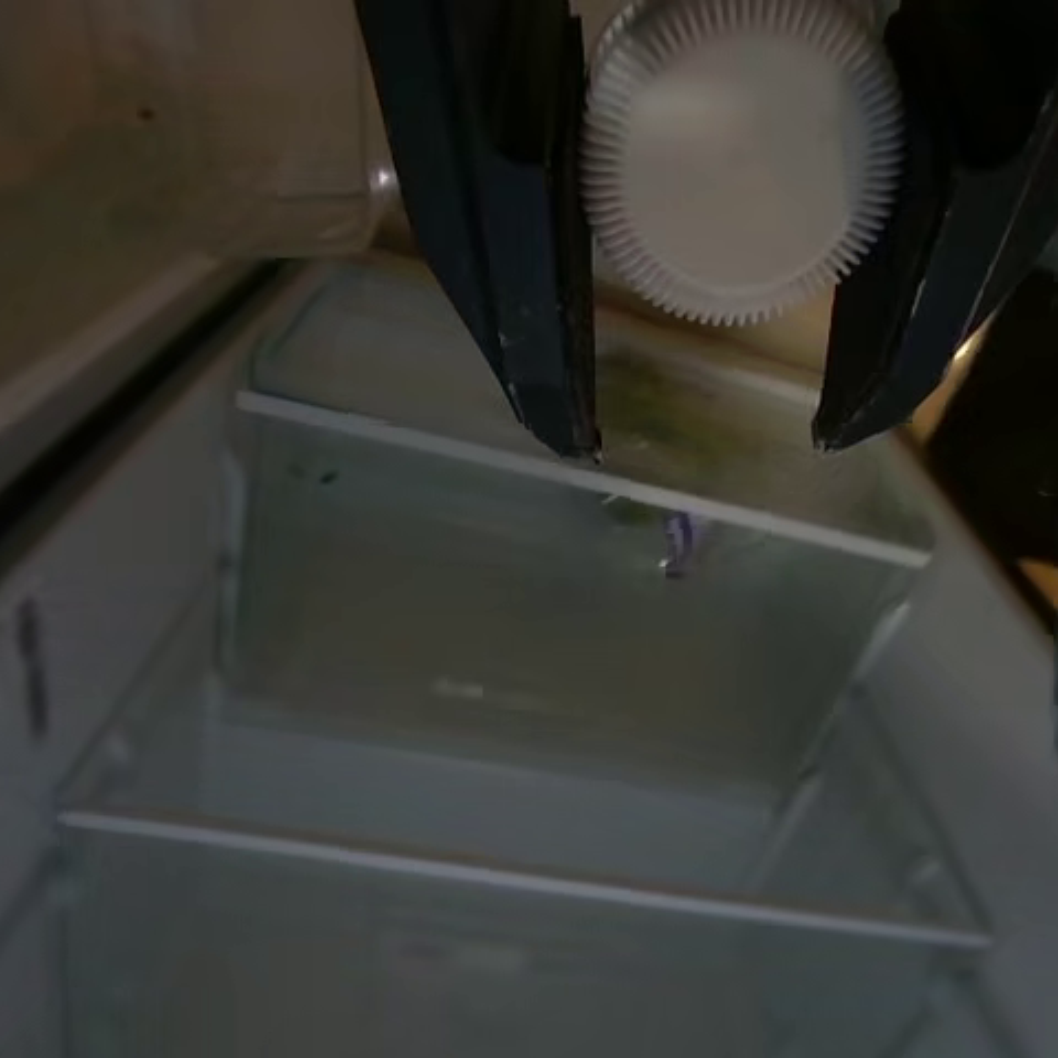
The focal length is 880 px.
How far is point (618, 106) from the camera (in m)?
0.075
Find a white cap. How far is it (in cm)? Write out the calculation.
Pixel: (741, 157)
Edge pixels: (585, 163), (898, 163)
Span in the image = 898 − 585 = 313 px
Actual span ≈ 2.8 cm
Depth = focal length × actual span / span in the image = 880 × 2.8 / 313 = 7.9 cm
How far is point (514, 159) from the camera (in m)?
0.069
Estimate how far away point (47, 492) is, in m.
0.301
